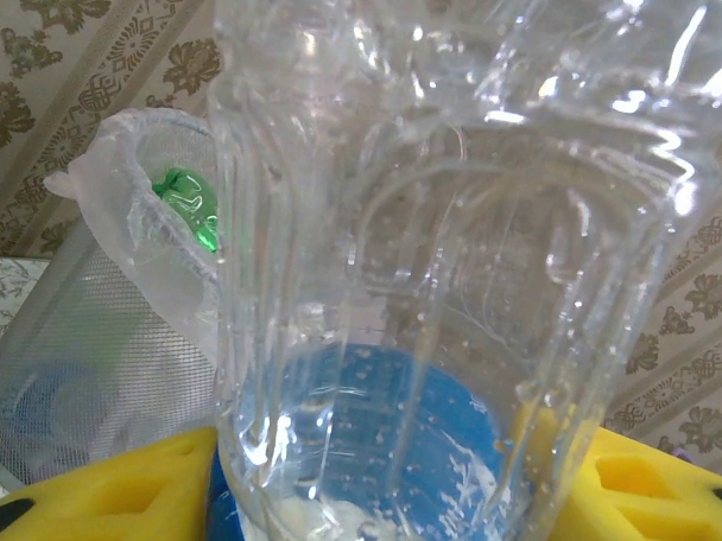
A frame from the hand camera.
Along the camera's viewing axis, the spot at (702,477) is 6.6 cm out.
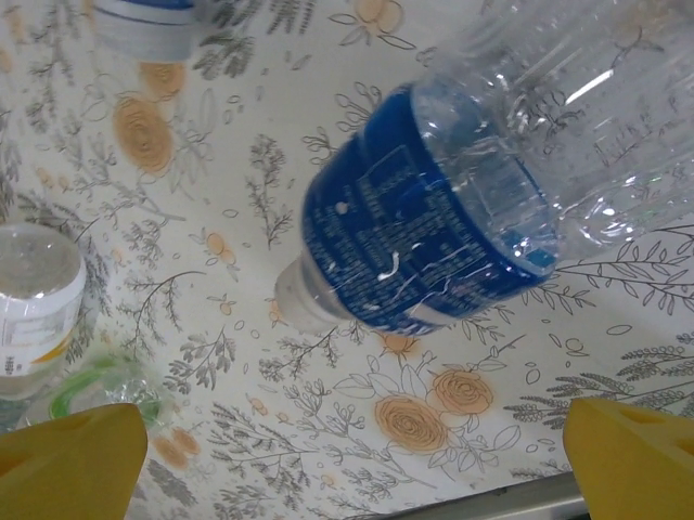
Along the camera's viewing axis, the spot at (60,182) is 26.4 cm out.
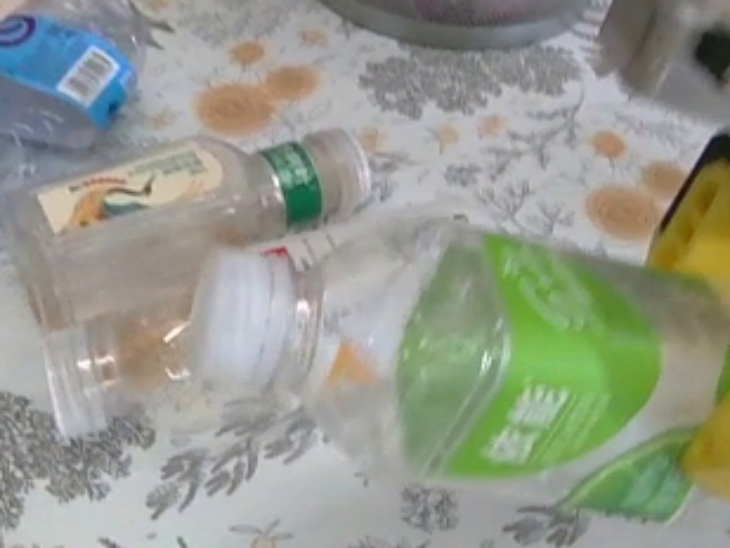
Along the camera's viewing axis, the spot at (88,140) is 46.0 cm out.
